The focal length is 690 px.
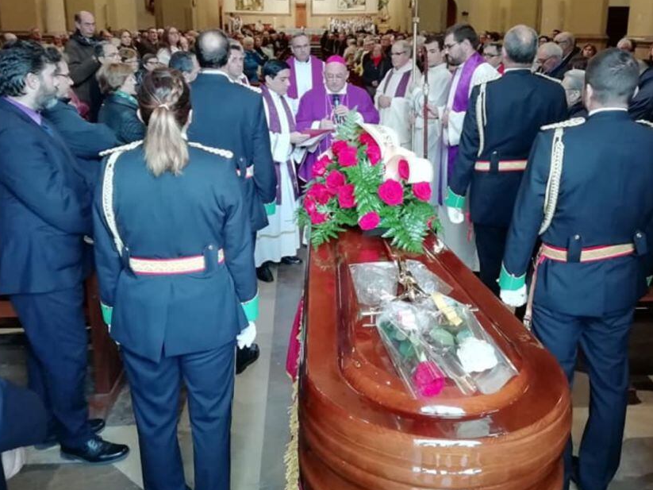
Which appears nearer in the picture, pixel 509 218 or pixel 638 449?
pixel 638 449

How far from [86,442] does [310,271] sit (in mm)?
1447

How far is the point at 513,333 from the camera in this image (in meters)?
1.79

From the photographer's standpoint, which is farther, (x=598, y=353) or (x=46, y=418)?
(x=598, y=353)

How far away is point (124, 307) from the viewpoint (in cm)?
234

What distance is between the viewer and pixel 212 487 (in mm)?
2593

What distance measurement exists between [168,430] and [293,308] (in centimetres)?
226

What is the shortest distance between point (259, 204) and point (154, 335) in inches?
81.8

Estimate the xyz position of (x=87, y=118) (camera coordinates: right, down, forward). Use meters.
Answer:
(-2.06, -1.09, 5.95)

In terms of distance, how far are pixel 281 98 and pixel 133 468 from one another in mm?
3083

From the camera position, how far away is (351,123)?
3.00 metres

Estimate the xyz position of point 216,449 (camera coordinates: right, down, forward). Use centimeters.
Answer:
(-41, 75, 256)

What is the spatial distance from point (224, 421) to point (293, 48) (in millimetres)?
4101

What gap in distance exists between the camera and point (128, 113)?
150 inches

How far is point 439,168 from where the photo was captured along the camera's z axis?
549 cm

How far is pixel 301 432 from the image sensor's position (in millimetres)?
1703

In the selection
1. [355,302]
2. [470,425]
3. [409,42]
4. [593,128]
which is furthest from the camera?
[409,42]

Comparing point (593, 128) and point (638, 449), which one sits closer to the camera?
point (593, 128)

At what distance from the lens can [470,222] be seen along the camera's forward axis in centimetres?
421

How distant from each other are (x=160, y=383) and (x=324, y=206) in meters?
0.95

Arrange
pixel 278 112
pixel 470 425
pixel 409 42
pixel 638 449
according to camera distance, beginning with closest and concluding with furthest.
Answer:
pixel 470 425, pixel 638 449, pixel 278 112, pixel 409 42

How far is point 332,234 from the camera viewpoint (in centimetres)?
275

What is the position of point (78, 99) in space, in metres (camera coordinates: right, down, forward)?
(-2.09, -1.23, 5.83)
